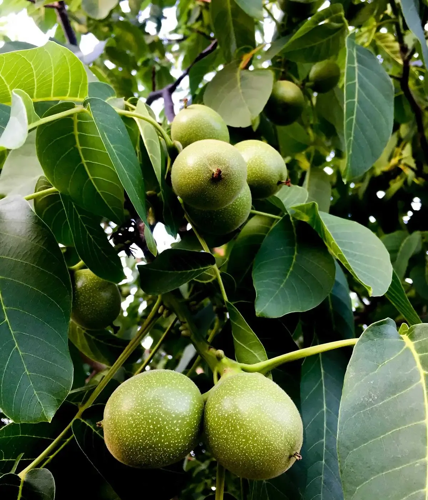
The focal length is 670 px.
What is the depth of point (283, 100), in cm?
51.0
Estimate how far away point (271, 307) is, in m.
0.369
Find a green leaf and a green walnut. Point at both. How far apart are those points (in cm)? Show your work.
Green leaf: at (122, 157), depth ≈ 34.4 cm
Green walnut: at (253, 426), depth ≈ 31.4 cm
Offset across the image ≈ 14.5 cm
Depth offset = 34.4 - 31.4 = 3.0 cm
Total distance = sqrt(offset across the image^2 + depth offset^2) = sqrt(14.5^2 + 3.0^2) = 14.8 cm
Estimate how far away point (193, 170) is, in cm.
36.5
